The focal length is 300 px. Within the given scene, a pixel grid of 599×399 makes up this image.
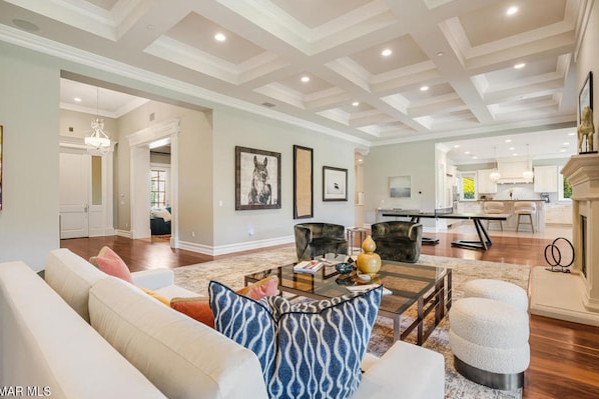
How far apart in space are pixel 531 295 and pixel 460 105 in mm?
4364

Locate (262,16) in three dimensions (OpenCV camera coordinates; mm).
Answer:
(-415, -2072, 3385)

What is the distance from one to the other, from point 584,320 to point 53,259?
4.02 m

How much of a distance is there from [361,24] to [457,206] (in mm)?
10778

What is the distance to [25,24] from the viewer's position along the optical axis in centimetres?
328

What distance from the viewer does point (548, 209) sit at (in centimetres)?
1072

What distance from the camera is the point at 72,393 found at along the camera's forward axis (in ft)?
1.84

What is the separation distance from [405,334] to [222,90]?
4.85 meters

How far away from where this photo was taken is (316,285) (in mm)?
2382

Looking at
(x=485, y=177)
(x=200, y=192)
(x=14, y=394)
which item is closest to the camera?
(x=14, y=394)

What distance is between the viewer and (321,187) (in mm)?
8070

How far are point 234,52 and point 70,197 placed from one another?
6323 millimetres

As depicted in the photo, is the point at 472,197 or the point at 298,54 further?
the point at 472,197

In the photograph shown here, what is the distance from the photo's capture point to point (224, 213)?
580 centimetres

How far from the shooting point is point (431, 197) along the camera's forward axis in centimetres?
892

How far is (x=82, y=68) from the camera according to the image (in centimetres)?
393

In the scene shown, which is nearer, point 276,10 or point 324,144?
point 276,10

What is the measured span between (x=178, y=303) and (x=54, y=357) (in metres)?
0.40

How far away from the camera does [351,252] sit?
5.82 metres

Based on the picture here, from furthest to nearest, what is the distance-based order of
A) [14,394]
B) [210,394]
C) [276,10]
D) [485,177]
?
[485,177]
[276,10]
[14,394]
[210,394]

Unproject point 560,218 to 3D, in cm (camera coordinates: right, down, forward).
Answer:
(917, 67, 1062)

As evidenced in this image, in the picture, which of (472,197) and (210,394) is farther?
(472,197)

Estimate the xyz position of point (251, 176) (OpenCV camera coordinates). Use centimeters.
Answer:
(-99, -48, 625)
